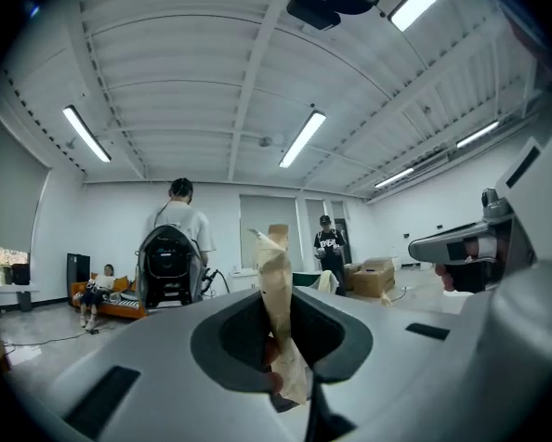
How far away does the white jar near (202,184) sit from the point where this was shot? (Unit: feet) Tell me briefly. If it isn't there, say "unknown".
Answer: unknown
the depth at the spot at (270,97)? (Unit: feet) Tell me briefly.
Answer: It's roughly 4.4 feet from the lens.
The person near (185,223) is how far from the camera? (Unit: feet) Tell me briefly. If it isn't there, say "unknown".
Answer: About 2.5 feet from the camera.
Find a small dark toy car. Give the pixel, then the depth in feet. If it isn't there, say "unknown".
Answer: unknown
